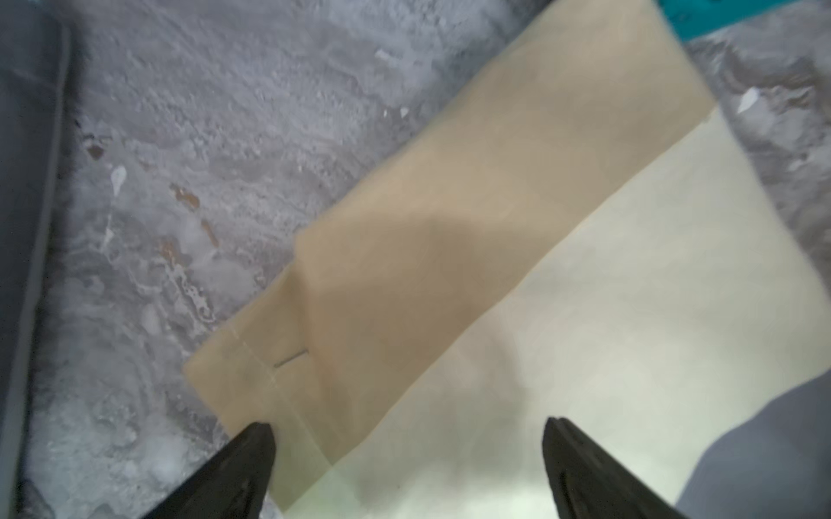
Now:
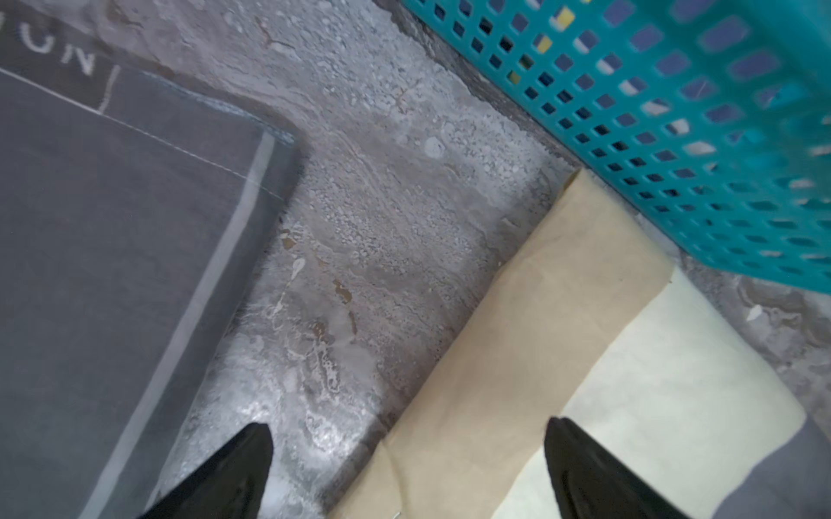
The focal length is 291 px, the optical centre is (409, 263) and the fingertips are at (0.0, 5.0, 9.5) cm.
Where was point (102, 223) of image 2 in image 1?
out of view
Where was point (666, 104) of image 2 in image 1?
out of view
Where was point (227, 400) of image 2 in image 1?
[79, 361]
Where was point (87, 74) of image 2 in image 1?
out of view
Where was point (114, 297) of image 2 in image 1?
out of view
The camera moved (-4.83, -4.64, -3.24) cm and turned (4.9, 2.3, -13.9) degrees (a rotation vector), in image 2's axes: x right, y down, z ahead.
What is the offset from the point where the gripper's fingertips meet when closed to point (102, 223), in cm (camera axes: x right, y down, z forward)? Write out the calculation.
In image 1: out of view, so can't triangulate
Estimated depth ≈ 11.0 cm
Right of the camera = (x - centre x) × depth / focal length = (102 - 409) × 11.0 / 291 = -11.6 cm
Down from the camera = (y - centre y) × depth / focal length = (223 - 263) × 11.0 / 291 = -1.5 cm
From the fingertips = (right, down, depth) - fingertips = (-11.6, -1.5, 11.0) - (0.0, 5.0, 9.5) = (-11.6, -6.5, 1.5) cm
Between the fingers? no
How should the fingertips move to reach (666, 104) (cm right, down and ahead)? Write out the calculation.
In image 1: out of view, so can't triangulate
Estimated depth ≈ 9.3 cm
Right of the camera ≈ 8.2 cm
Down from the camera ≈ -4.8 cm
From the fingertips = (right, down, depth) - fingertips = (8.2, -4.8, 9.3) - (0.0, 5.0, 9.5) = (8.2, -9.8, -0.2) cm
Between the fingers? no
